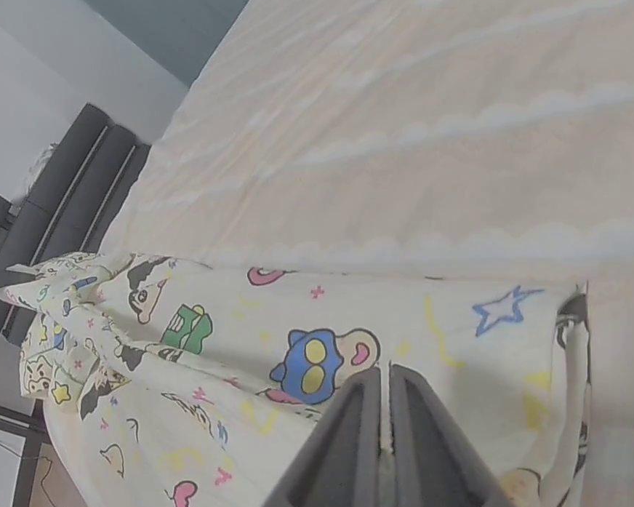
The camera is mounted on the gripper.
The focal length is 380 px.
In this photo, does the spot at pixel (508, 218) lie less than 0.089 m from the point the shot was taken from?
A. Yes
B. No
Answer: B. No
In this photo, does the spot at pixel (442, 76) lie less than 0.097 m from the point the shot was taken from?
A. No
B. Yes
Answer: A. No
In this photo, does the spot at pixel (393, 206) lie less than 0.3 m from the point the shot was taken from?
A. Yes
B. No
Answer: A. Yes
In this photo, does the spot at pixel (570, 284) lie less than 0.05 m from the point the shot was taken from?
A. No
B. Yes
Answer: A. No
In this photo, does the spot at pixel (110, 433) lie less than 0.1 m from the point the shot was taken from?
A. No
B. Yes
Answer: A. No
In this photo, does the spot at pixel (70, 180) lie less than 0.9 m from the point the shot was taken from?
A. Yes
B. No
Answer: B. No
